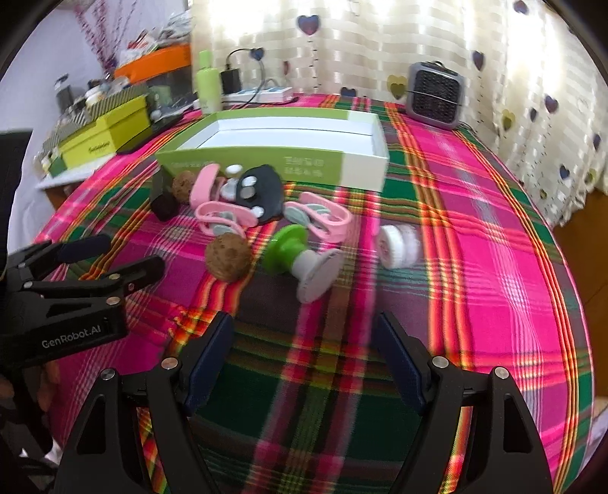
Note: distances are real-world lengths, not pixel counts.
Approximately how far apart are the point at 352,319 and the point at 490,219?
0.181 m

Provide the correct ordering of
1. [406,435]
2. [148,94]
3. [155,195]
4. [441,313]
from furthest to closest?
[148,94] → [155,195] → [441,313] → [406,435]

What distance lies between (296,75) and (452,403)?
68.6cm

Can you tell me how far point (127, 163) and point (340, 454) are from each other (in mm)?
443

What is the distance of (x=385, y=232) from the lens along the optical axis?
13.0 cm

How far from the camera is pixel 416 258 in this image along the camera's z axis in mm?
128

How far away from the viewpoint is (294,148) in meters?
0.180

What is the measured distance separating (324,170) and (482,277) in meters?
0.154

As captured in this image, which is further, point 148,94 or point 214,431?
point 148,94

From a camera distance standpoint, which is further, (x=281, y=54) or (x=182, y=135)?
(x=281, y=54)

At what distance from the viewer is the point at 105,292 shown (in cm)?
8.7

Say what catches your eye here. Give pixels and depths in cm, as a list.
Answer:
- small white jar (397, 245): 12.4 cm

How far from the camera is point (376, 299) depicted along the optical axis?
0.128 metres

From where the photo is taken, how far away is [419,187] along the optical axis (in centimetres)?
20.1

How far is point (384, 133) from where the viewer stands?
299 mm

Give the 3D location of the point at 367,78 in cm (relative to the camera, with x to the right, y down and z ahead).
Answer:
(17.0, -45.9, 46.2)

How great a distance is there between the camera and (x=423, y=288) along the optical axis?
130mm

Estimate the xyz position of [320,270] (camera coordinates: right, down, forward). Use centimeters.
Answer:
(0.9, 0.7, 11.0)
